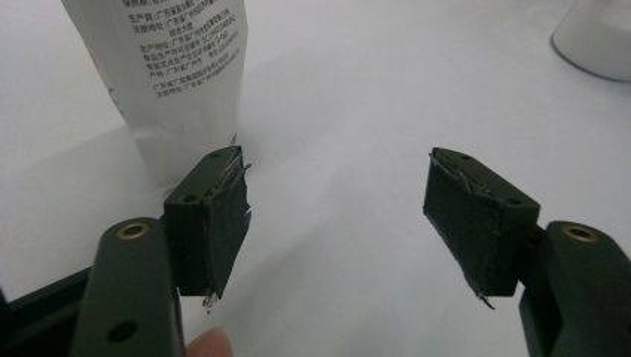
Prompt: I want to know how far pixel (x=511, y=280) is from the camera.
Response: 7.7 cm

Prompt: Depth of pixel (x=515, y=156) from the viewer?
Response: 19.5 cm

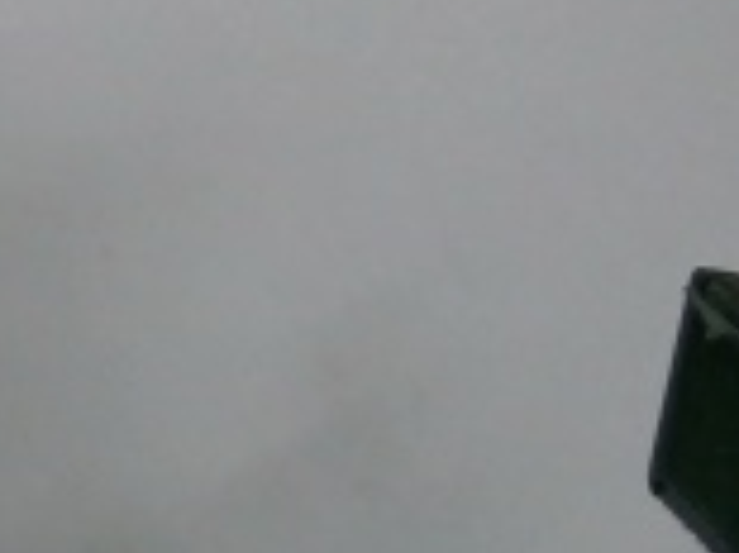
Prompt: I want to know how far pixel (x=455, y=417) is from the camera.
Response: 17.2 cm

Prompt: Depth of pixel (x=536, y=54) from the viewer?
Response: 23.1 cm

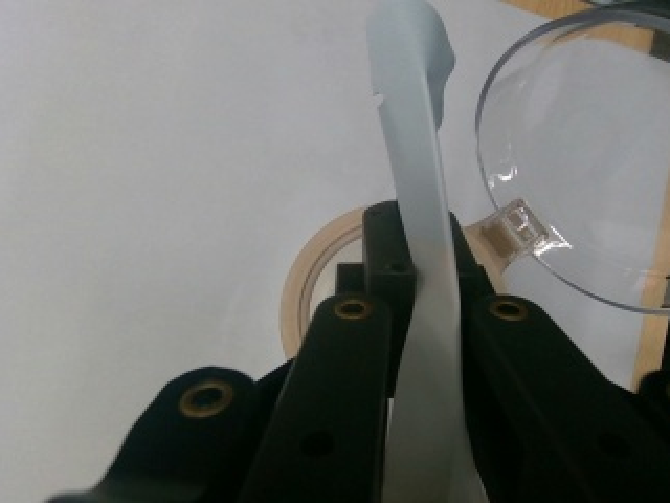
Prompt: I want to know how far pixel (x=34, y=472) is from the camera.
Response: 23.1 cm

Prompt: Depth of pixel (x=65, y=464) from the viewer?
Response: 23.2 cm

